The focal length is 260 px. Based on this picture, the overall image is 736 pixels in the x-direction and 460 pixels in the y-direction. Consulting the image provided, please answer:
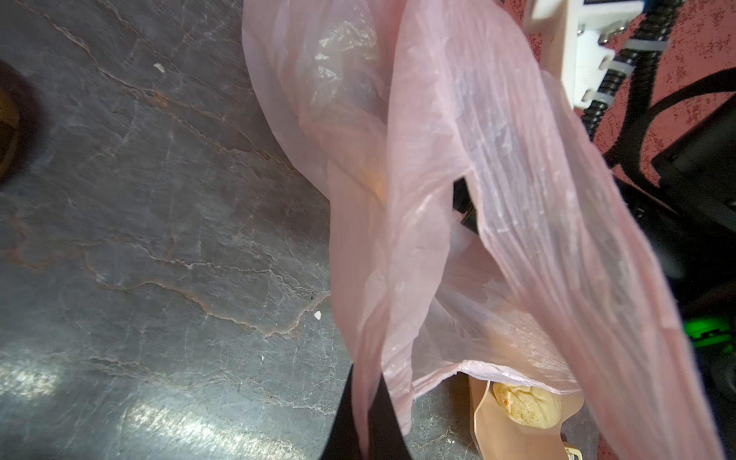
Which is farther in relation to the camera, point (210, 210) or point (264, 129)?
point (264, 129)

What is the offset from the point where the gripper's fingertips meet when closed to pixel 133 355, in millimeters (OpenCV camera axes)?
(-130, 16, 52)

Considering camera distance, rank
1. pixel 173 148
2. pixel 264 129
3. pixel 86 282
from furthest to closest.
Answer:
pixel 264 129 → pixel 173 148 → pixel 86 282

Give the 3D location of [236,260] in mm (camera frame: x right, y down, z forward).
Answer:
(-89, 21, 180)

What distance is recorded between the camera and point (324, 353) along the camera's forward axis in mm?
213

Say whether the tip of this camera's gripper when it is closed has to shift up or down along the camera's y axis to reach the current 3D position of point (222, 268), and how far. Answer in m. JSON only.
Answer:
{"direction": "up", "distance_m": 0.026}

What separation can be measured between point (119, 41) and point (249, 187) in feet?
0.337

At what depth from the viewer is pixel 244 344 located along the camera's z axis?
17.9cm

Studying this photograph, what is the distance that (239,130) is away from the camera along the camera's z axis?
187 mm

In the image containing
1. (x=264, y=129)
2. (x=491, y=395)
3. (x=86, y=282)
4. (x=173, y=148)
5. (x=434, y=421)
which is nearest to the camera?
(x=86, y=282)

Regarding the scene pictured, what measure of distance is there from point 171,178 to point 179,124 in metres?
0.034

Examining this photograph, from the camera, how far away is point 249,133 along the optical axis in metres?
0.191

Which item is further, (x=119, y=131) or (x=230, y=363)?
(x=230, y=363)

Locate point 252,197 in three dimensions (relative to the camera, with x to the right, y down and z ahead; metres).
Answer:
(-0.082, -0.021, 0.188)

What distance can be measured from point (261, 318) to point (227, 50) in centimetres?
18.2

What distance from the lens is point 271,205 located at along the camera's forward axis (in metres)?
0.196

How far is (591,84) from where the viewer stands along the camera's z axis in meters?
0.126

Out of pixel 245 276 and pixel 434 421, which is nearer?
pixel 245 276

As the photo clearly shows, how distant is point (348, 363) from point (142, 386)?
0.456ft

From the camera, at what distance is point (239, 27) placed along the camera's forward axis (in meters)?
0.192

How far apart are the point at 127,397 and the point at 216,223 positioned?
10.1 cm

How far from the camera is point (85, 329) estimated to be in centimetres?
13.6

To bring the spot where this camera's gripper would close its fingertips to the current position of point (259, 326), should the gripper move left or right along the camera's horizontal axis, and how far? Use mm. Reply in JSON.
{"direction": "left", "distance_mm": 75}

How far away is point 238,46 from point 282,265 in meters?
0.154

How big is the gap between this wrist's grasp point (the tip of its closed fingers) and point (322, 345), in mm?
129

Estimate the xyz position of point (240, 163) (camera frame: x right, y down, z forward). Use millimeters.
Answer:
(-89, -43, 185)

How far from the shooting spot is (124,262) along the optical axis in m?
0.146
